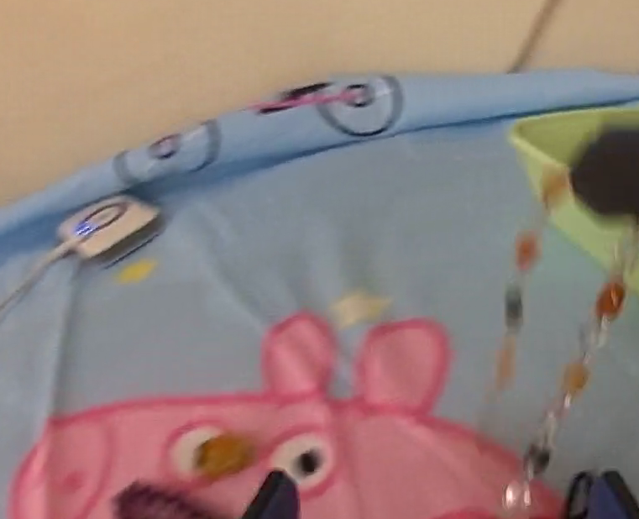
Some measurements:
### If you measured straight from the surface at [105, 472] to the surface at [48, 109] with a ruler, what would you get in millimetres? No need to be exact.
307 millimetres

### What's the depth of the surface at [105, 472] in this frame in millimetres? No need to be exact.
193 millimetres

### From where the camera sits, does the surface at [202, 297] lie nearer than the surface at [48, 109]?
Yes

### Compute the depth of the surface at [445, 99] in camera coordinates. In millimetres, please. No need to be exact.
420 millimetres

### Does the camera see the surface at [542, 431] from a shorter distance than the surface at [426, 73]?
Yes

### Along the viewing direction, how far away is the surface at [189, 338] in millimetres? No need to be exact.
253 millimetres

### Please determine how far apart the surface at [445, 99] and the surface at [542, 431] are. In millimetres, please. No need to be exact.
321 millimetres

